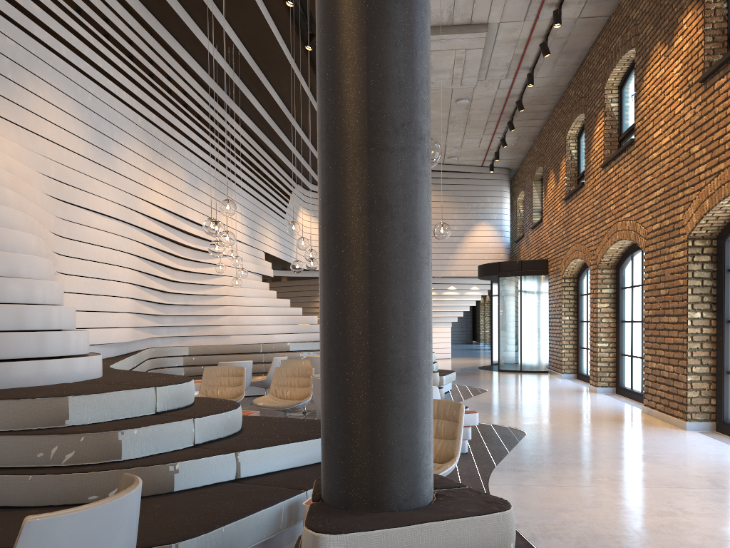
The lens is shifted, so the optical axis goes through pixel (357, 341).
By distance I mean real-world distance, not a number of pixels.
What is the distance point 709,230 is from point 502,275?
8749mm

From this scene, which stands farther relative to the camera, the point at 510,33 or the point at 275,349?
the point at 275,349

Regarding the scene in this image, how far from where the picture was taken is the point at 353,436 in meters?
1.95

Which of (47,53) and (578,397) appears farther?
(578,397)

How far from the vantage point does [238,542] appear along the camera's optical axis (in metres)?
2.96

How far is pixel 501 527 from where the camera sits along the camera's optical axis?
193 centimetres

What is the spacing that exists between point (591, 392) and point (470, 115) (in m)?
7.39

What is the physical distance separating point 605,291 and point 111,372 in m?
8.73

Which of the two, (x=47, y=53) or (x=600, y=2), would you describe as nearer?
(x=47, y=53)

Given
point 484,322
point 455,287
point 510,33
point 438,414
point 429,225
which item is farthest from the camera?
point 484,322

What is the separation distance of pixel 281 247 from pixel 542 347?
22.6 ft

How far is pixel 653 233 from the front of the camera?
27.1ft

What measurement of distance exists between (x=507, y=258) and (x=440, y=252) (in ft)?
7.32

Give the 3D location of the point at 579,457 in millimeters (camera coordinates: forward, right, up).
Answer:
(5897, 2085, -1084)

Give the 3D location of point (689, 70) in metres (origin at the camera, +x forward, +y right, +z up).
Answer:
(7.13, 3.76, 3.08)

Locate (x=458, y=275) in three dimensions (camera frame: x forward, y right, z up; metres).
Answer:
(19.86, 3.17, 2.11)

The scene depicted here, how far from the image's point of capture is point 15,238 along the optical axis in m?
4.46

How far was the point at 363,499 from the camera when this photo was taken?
1942 millimetres

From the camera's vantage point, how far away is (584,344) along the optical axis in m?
13.4

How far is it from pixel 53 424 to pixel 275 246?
1191 centimetres

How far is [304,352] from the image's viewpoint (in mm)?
12282

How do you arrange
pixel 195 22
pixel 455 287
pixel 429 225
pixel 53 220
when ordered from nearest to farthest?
1. pixel 429 225
2. pixel 53 220
3. pixel 195 22
4. pixel 455 287

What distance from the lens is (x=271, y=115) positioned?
1300 cm
